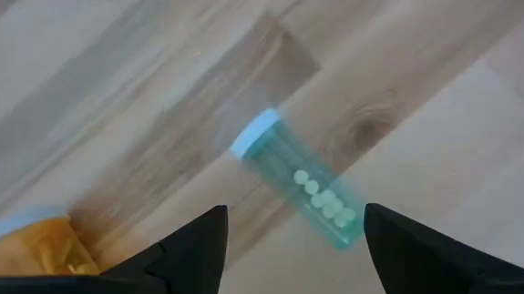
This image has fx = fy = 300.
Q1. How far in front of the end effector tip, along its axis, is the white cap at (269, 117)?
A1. ~4.5 cm

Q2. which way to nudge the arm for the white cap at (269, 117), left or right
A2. left

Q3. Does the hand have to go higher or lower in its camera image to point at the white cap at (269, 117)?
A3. up

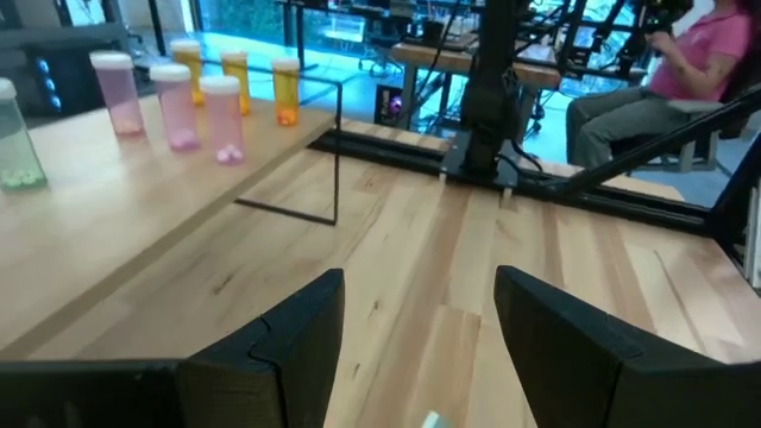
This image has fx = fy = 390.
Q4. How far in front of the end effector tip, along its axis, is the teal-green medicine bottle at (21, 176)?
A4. ~13.2 cm

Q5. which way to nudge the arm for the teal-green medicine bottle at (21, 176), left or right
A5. left

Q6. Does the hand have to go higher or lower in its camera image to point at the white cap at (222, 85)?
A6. up

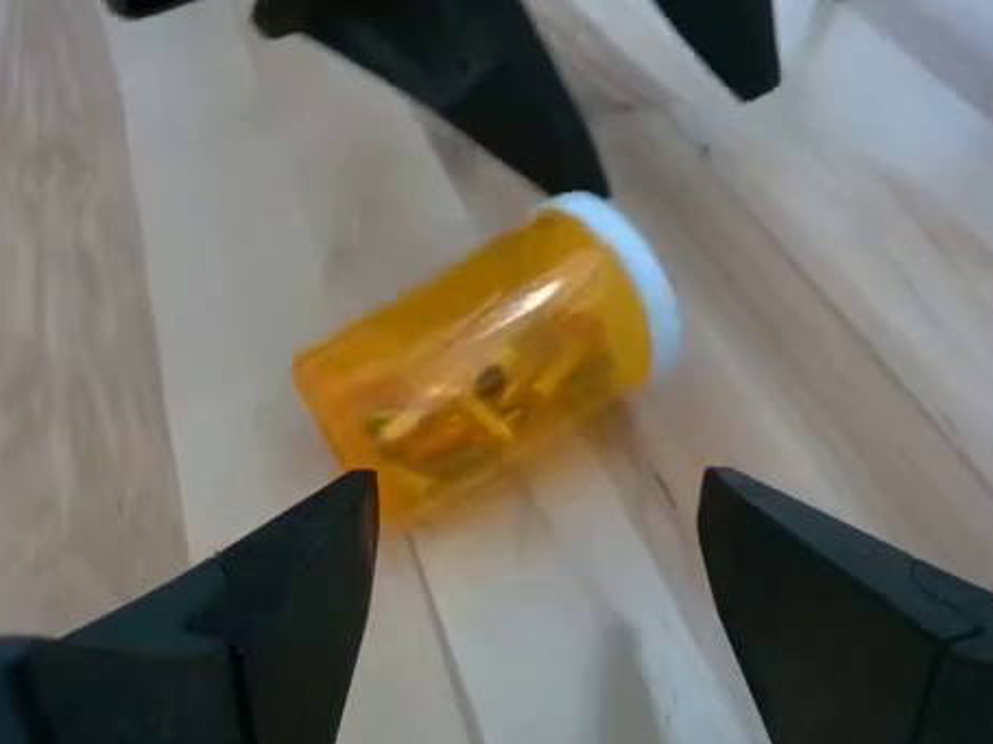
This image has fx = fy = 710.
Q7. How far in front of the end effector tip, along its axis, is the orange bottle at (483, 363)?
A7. ~2.8 cm

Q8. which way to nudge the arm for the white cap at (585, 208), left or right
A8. right

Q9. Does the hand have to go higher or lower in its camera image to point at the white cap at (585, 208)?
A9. up

